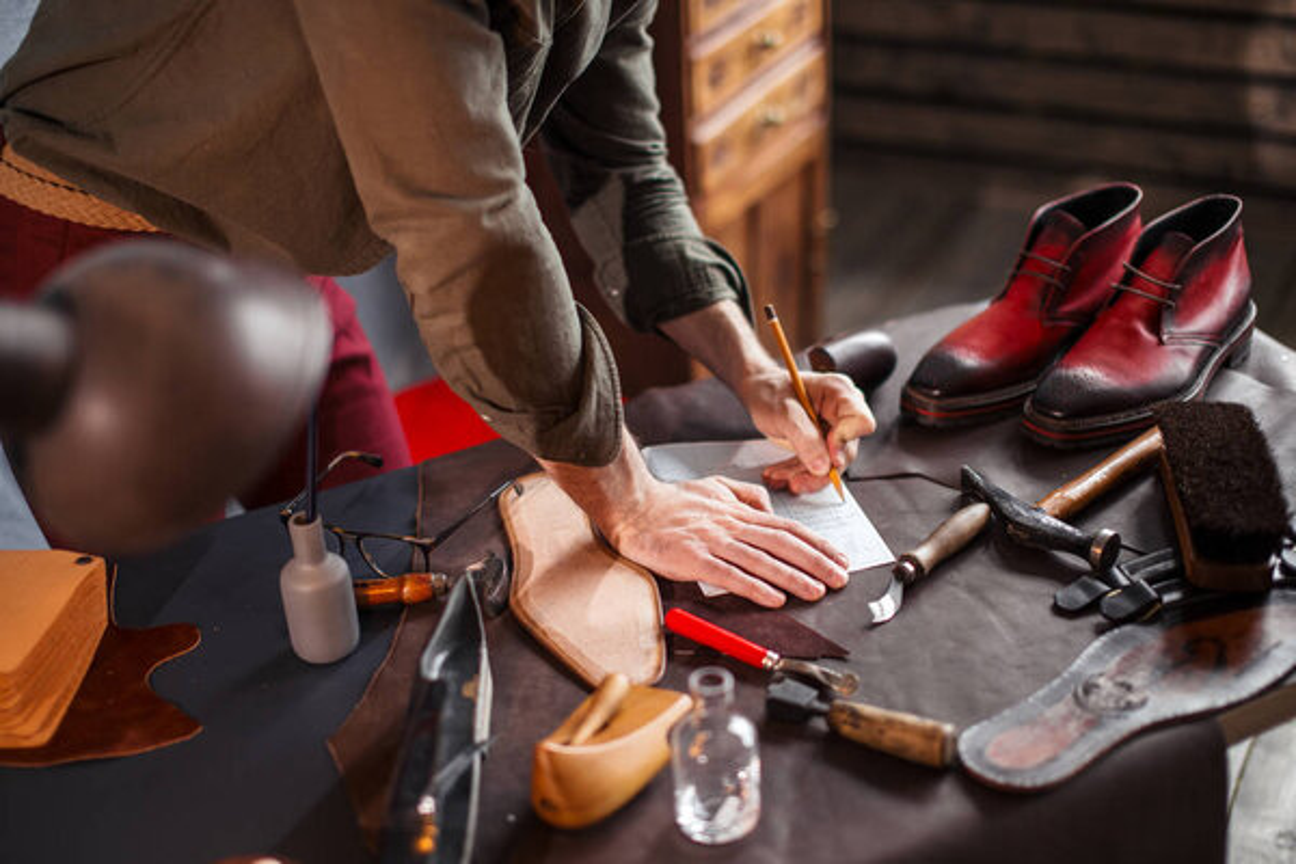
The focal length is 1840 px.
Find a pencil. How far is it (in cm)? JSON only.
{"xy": [800, 389], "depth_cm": 147.4}
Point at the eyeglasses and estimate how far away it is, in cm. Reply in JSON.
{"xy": [381, 543], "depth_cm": 141.0}
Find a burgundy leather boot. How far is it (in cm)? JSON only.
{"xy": [1154, 329], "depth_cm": 149.7}
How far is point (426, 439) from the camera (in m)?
1.984
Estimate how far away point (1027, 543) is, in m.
1.343
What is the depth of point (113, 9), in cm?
124.1
